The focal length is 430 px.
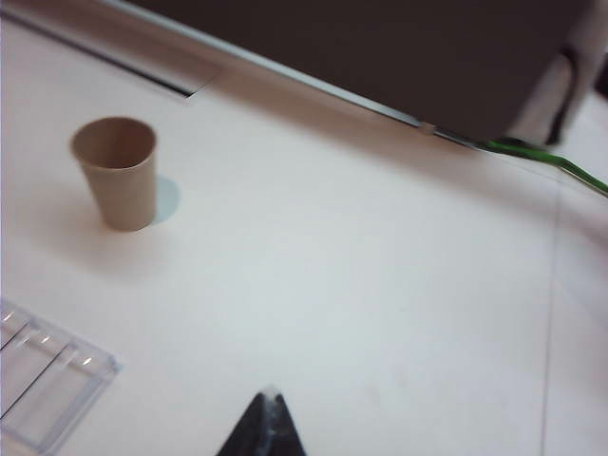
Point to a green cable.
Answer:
(546, 160)

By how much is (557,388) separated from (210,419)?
1.011 feet

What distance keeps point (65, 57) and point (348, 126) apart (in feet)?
1.36

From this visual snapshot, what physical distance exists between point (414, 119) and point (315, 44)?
18.3 centimetres

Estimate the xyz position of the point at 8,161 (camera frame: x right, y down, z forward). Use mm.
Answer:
(-331, -71, 476)

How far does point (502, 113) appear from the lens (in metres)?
0.56

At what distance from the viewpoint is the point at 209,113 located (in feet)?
1.93

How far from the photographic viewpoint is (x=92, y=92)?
1.896 ft

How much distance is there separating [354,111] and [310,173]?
16.3cm

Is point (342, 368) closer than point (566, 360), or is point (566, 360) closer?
point (342, 368)

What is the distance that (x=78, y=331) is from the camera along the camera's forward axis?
36.5 centimetres

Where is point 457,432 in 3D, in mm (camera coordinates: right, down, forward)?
(121, 168, 355)

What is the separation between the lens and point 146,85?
1.993 feet

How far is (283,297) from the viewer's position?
1.366ft

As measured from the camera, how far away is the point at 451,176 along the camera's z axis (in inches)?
22.80

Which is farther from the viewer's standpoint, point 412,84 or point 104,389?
point 412,84

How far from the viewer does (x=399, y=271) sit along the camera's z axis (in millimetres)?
459

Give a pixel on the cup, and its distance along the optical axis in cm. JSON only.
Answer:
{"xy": [117, 171], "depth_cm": 36.5}

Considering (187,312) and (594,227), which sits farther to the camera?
(594,227)
